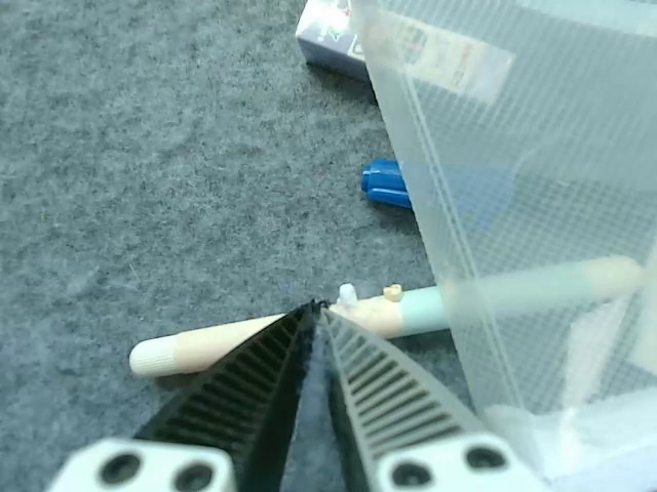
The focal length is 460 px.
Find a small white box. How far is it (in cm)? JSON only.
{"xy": [334, 36], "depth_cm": 13.2}
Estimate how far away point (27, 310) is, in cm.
14.8
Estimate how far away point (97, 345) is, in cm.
14.4
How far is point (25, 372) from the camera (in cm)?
14.5
